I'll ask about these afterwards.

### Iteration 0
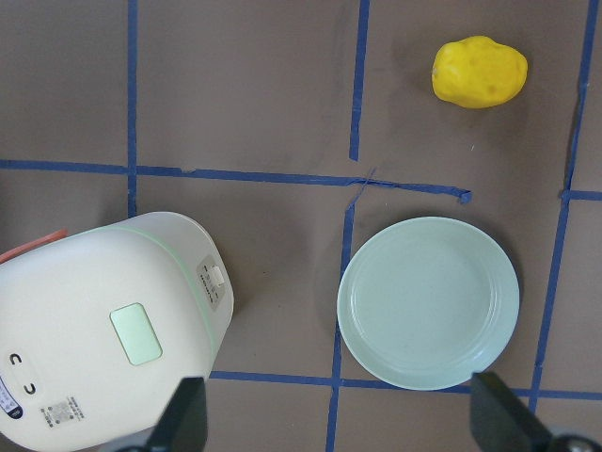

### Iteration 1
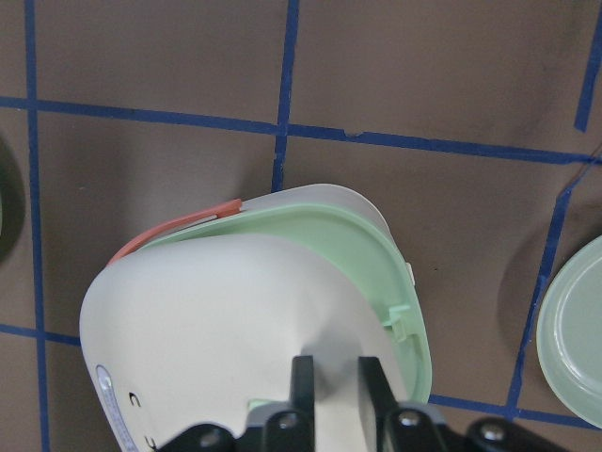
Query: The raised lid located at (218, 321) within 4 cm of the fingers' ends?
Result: No
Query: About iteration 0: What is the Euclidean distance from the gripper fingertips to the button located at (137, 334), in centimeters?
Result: Approximately 21.2 cm.
